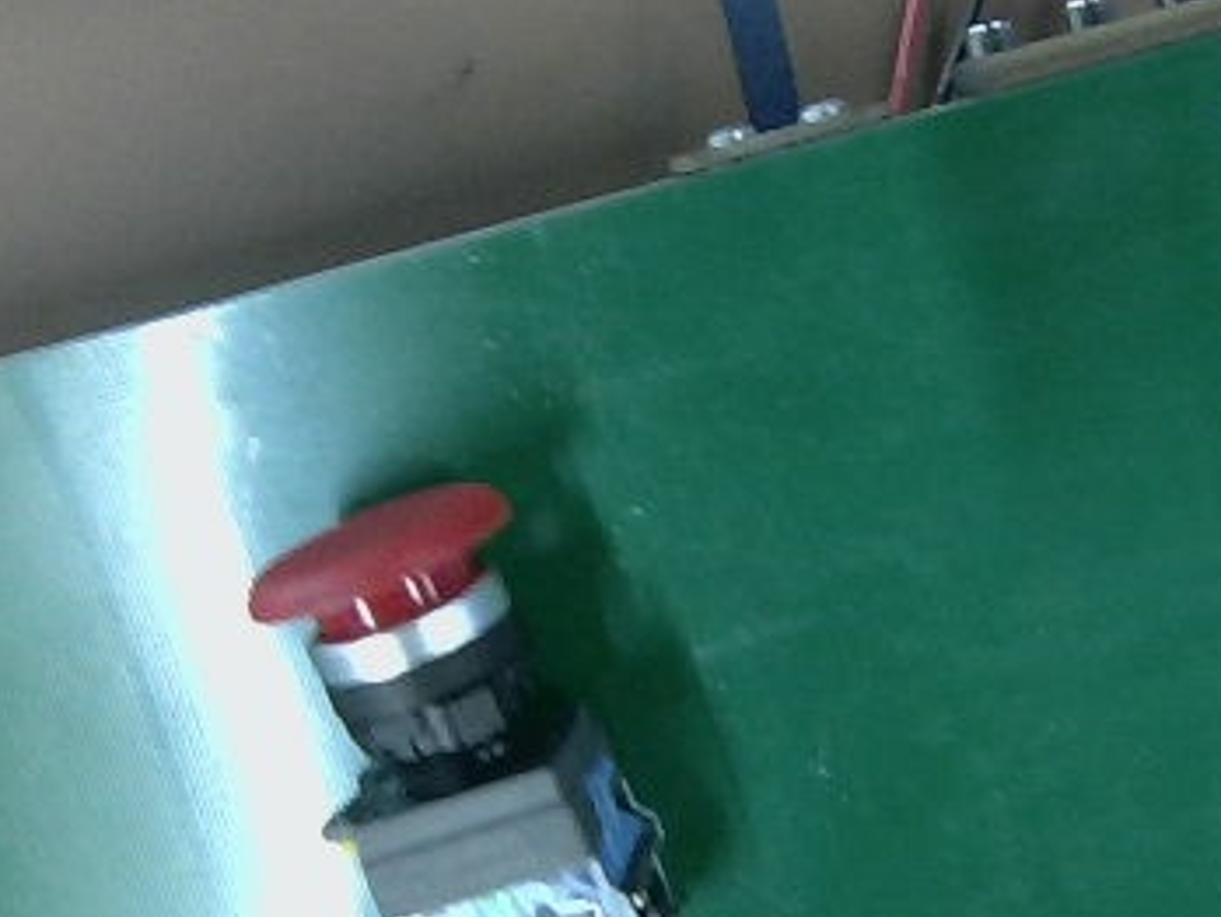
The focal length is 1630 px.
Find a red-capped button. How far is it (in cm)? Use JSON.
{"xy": [393, 561], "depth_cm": 23.0}
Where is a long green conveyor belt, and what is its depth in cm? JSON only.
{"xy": [1054, 544], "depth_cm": 24.8}
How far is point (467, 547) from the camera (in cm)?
23.7
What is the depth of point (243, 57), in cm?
30.6
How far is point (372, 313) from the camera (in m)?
0.244
